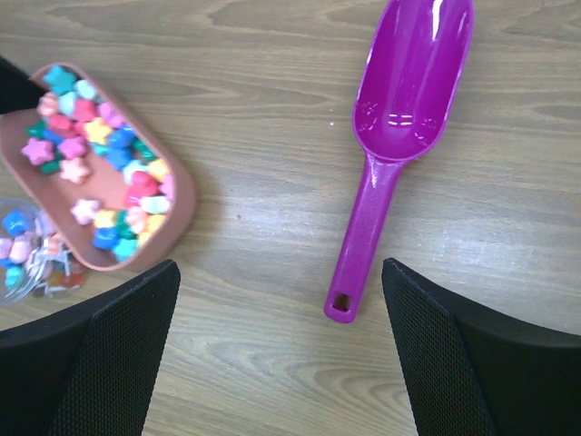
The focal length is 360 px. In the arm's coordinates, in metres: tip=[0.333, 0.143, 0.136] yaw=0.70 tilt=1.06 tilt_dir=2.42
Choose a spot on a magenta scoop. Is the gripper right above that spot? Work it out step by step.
Magenta scoop: pixel (418, 50)
Spot straight below the gripper: (325, 273)
Error right in the picture ≈ 0.071 m
Error up in the picture ≈ 0.136 m
Picture right, in the arm's axes = (cos(yaw), sin(yaw)) = (cos(0.70), sin(0.70)) = (0.765, 0.644)
Picture up, in the arm's axes = (-sin(yaw), cos(yaw)) = (-0.644, 0.765)
Move = error right × picture right + error up × picture up = 0.071 × (0.765, 0.644) + 0.136 × (-0.644, 0.765) = (-0.033, 0.150) m
New position = tip + move = (0.333, 0.143) + (-0.033, 0.150) = (0.300, 0.293) m
Distance to move = √((-0.033)² + 0.150²) = 0.154 m
Lined up (within 0.02 m)? 0.154 ≥ 0.02, so no
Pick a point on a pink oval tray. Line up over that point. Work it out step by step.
Pink oval tray: pixel (55, 194)
Spot straight below the gripper: (325, 273)
Error right in the picture ≈ -0.235 m
Error up in the picture ≈ 0.070 m
Picture right, in the arm's axes = (cos(yaw), sin(yaw)) = (cos(0.70), sin(0.70)) = (0.765, 0.644)
Picture up, in the arm's axes = (-sin(yaw), cos(yaw)) = (-0.644, 0.765)
Move = error right × picture right + error up × picture up = -0.235 × (0.765, 0.644) + 0.070 × (-0.644, 0.765) = (-0.225, -0.098) m
New position = tip + move = (0.333, 0.143) + (-0.225, -0.098) = (0.108, 0.045) m
Distance to move = √((-0.225)² + (-0.098)²) = 0.245 m
Already lined up (within 0.02 m)? 0.245 ≥ 0.02, so no
